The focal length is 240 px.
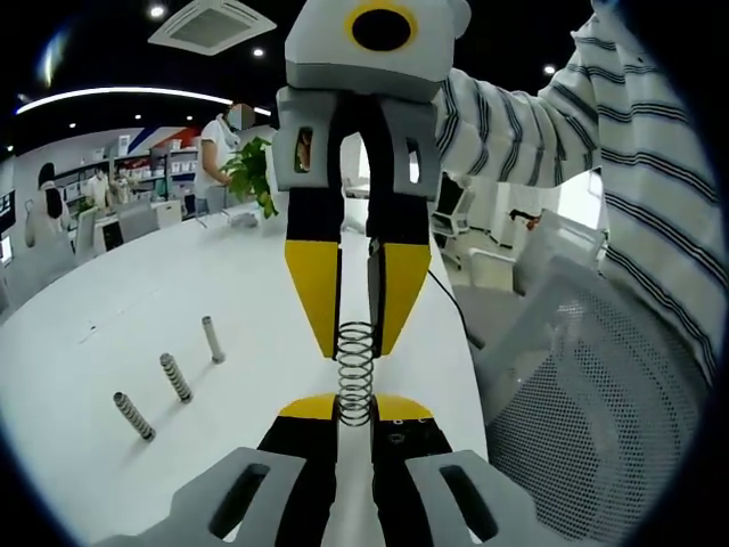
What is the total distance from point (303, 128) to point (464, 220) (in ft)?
9.076

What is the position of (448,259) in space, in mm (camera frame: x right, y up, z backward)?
(1246, 351, -3210)

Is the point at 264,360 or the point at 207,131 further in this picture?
the point at 207,131

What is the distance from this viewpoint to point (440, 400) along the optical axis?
21.8 centimetres

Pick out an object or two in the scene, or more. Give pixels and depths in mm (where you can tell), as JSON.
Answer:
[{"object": "bare pin", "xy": [213, 340], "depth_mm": 225}, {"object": "mesh chair", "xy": [592, 386]}, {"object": "spring", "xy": [355, 377]}]

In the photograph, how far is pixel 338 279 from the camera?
0.090 m

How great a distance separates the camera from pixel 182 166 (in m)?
3.924

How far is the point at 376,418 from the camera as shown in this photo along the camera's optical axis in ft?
0.259

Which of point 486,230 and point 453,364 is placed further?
point 486,230

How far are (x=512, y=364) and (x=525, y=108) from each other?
0.286 m

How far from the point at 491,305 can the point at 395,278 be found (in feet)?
3.611

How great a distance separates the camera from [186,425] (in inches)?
5.98

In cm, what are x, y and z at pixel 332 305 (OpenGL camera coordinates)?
(-1.0, -0.8, -8.9)

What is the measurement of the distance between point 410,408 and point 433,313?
0.998ft

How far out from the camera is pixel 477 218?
4.829 meters

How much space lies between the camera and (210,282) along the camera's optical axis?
0.413 meters

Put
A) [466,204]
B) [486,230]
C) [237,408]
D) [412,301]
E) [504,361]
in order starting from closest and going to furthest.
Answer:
[412,301] < [237,408] < [504,361] < [466,204] < [486,230]

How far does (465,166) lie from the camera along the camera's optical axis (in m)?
0.196
